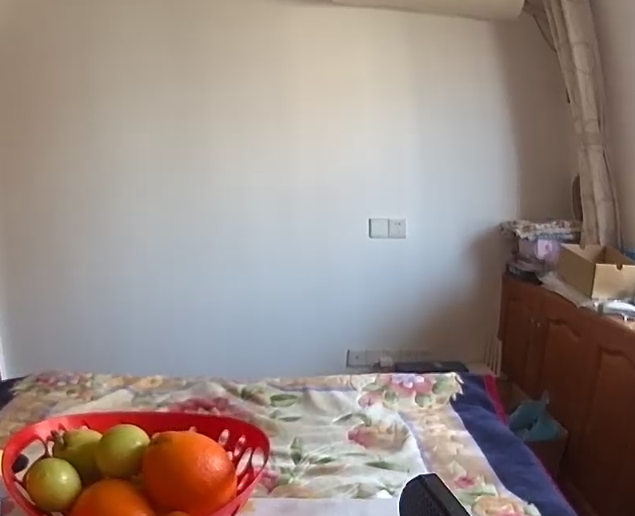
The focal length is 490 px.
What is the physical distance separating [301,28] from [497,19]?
0.984 meters

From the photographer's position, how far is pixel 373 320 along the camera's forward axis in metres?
2.291

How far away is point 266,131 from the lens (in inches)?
84.47

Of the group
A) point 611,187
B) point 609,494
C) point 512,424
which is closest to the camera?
point 609,494

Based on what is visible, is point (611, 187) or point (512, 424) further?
point (611, 187)

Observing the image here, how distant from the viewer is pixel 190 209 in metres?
2.163

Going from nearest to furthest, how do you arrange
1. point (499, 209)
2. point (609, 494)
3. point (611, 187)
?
point (609, 494), point (611, 187), point (499, 209)

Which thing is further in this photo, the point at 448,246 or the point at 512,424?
the point at 448,246

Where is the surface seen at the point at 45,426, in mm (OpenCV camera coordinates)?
(-271, 167, 421)

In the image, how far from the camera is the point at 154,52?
2.055 meters

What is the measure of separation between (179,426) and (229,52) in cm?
195.6

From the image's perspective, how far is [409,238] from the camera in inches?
88.83

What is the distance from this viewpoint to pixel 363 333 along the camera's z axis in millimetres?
2295

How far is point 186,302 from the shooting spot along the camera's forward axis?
2216 mm

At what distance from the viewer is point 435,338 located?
7.625ft

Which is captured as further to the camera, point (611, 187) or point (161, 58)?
point (161, 58)

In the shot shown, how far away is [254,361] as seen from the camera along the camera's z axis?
2.275 m

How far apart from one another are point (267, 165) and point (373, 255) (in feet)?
2.042

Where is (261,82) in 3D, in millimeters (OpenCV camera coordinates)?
(-216, -793, 2115)

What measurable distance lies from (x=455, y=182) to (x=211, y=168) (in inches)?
43.98

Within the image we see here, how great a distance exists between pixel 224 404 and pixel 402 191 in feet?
4.344

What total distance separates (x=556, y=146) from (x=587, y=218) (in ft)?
1.622

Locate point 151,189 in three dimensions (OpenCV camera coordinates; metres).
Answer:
(-0.738, -0.325, 2.137)
